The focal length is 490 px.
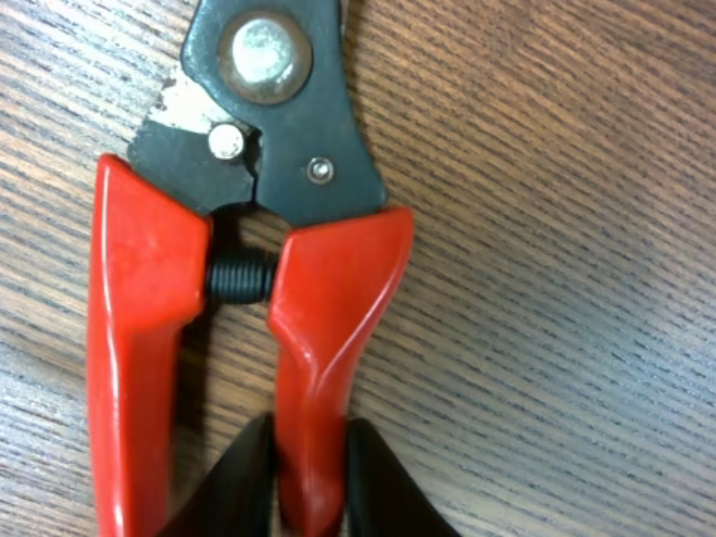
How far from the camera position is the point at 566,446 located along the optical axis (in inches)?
4.27

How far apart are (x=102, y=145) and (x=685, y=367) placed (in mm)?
125

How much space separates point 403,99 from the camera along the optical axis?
0.089m

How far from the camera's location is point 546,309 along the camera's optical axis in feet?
0.332

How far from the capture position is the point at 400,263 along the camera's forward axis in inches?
3.24

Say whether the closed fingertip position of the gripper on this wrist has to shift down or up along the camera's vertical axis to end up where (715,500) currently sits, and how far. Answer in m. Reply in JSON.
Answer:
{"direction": "down", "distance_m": 0.019}

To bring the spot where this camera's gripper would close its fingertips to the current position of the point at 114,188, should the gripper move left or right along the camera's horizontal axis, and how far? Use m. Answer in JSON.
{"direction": "left", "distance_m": 0.028}

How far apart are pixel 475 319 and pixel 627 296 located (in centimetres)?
3.2

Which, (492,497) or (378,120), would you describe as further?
(492,497)

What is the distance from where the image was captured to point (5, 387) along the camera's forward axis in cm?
8.9

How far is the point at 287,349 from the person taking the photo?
8.1 centimetres

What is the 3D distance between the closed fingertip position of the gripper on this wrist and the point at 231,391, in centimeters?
1.8

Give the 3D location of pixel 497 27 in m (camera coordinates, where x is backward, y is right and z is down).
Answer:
(-0.088, 0.025, -0.043)

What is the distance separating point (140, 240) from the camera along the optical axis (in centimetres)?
7.3

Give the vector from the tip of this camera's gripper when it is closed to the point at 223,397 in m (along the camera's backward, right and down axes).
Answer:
(0.000, -0.018, -0.008)

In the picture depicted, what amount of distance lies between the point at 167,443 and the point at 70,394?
25 millimetres

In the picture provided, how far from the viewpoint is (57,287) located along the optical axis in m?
0.087

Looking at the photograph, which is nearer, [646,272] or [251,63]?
[251,63]

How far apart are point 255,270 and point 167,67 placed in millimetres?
39

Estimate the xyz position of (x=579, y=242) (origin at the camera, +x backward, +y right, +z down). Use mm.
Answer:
(-99, 43, -5)

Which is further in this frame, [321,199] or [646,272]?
[646,272]

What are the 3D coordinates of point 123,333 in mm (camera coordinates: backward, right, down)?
(-74, -37, 10)

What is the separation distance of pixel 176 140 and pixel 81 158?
0.076 ft

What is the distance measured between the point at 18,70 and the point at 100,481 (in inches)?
2.83

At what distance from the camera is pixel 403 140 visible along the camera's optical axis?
0.295 ft
